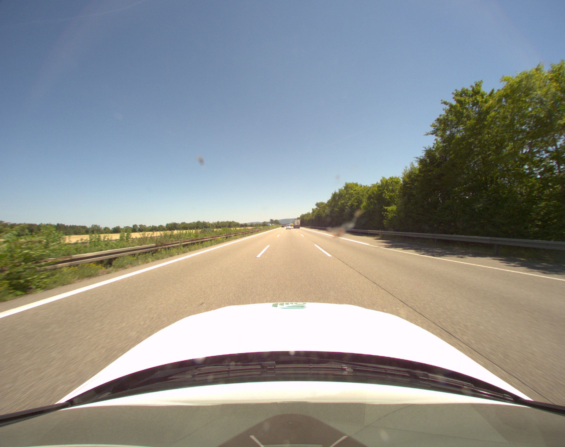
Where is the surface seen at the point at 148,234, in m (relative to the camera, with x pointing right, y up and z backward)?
(-7.87, -0.66, -12.04)

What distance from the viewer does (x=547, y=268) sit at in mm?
6625

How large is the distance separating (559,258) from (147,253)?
17297mm

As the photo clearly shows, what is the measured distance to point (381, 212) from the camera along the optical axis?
81.0ft

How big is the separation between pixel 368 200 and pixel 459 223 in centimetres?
1570

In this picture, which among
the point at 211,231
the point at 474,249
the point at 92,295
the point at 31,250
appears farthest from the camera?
the point at 211,231

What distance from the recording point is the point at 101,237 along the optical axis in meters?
9.20

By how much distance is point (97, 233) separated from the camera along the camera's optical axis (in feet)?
29.1

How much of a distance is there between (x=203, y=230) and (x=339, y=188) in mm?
36787

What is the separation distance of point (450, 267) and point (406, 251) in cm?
412

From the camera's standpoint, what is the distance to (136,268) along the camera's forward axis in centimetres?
795

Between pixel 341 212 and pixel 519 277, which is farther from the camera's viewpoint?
pixel 341 212

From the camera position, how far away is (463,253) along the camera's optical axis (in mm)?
10307

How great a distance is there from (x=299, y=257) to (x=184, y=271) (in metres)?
4.93

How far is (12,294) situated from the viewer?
472 centimetres

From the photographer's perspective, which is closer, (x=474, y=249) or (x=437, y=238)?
(x=474, y=249)

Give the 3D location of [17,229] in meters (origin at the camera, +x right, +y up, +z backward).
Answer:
(-7.26, -0.19, -5.72)

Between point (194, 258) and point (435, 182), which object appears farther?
point (435, 182)

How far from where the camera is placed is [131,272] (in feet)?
23.9

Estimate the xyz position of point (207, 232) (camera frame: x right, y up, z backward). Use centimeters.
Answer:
(-755, -97, -2011)

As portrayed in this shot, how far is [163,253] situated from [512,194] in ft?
60.9

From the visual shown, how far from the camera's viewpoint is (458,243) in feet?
43.5

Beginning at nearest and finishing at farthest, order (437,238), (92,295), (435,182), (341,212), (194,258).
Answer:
(92,295), (194,258), (437,238), (435,182), (341,212)
